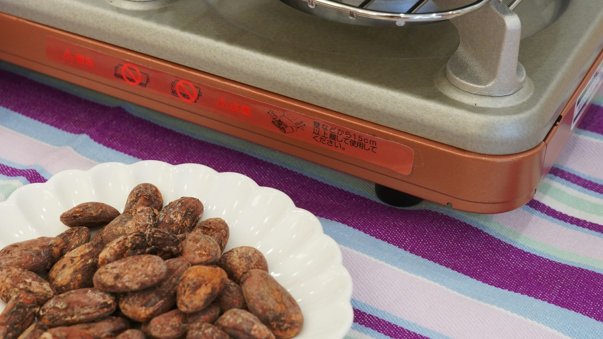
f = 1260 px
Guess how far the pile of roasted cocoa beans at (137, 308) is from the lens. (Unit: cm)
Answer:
40.7 cm
